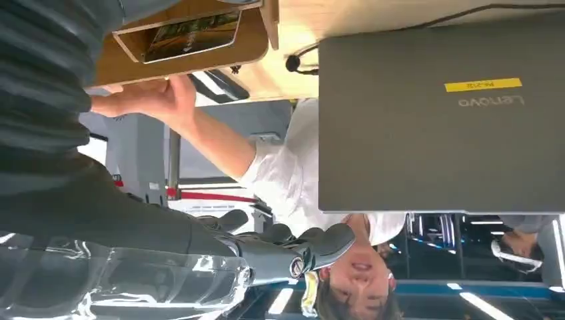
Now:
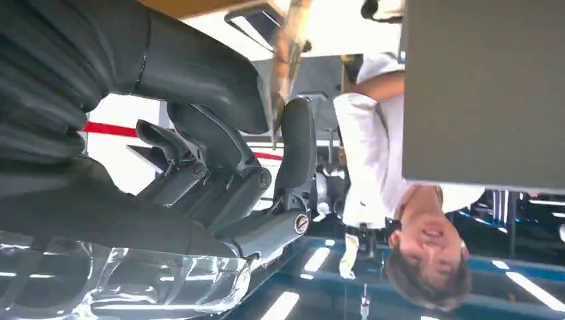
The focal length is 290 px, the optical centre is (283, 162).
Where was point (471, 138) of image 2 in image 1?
[371, 170]
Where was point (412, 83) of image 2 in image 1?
[324, 127]
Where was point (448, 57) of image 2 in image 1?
[351, 105]
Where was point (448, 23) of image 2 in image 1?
[351, 77]
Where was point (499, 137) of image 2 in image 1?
[392, 168]
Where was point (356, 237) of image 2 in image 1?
[314, 273]
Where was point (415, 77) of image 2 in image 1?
[326, 122]
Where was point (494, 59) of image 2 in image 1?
[385, 106]
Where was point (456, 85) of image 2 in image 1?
[359, 127]
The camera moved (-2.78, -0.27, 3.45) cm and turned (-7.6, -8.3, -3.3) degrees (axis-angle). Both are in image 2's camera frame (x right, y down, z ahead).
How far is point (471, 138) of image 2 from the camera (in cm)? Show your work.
In image 1: (371, 170)
Lens distortion: small
Corrected for the turn = (371, 170) rotated by (7.6, 8.3, 3.3) degrees = (420, 137)
Shift in x = 420 - 471 = -51 px
Pixels from centre = 420 - 283 = 137 px
Depth = (focal length * move right - pixels from centre * move ahead) / shift = (290 * (-2.78) - 137 * 3.45) / (-51) = (-806.2 - 472.65) / (-51) = -1278.85 / (-51) = 25.1 cm
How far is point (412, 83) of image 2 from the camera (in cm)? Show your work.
In image 1: (324, 127)
Lens distortion: small
Corrected for the turn = (324, 127) rotated by (7.6, 8.3, 3.3) degrees = (373, 89)
Shift in x = 373 - 412 = -39 px
Pixels from centre = 373 - 283 = 90 px
Depth = (focal length * move right - pixels from centre * move ahead) / shift = (290 * (-2.78) - 90 * 3.45) / (-39) = (-806.2 - 310.5) / (-39) = -1116.7 / (-39) = 28.6 cm
